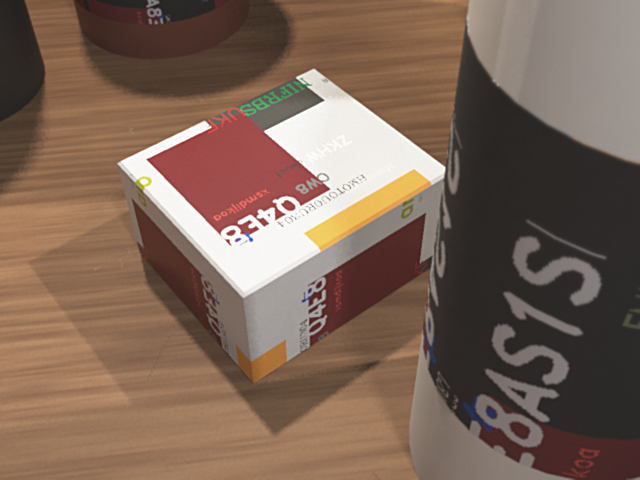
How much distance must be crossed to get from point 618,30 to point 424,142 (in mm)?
187

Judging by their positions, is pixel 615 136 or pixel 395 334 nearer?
pixel 615 136

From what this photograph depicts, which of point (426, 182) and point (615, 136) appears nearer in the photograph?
point (615, 136)

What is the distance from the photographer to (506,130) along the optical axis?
4.30 inches

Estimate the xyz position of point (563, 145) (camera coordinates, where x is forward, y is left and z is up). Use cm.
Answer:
(10.2, -3.0, 1.2)

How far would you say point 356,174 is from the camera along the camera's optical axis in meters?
0.21

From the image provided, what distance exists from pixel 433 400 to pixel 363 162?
0.07 meters

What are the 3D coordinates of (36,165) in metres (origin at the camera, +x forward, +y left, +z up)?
(0.268, 0.092, 0.024)

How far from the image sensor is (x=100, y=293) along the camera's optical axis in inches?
9.14

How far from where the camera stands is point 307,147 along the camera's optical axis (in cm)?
21.8

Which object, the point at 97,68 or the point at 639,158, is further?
the point at 97,68

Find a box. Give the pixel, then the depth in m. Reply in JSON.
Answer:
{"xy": [284, 217], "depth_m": 0.201}

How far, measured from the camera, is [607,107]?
95 millimetres

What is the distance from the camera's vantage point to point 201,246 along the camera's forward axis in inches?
7.66

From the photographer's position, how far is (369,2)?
332 mm

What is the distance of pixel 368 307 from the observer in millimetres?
227

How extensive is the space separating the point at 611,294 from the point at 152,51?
0.754 feet

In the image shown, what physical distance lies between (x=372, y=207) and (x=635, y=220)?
0.10 metres
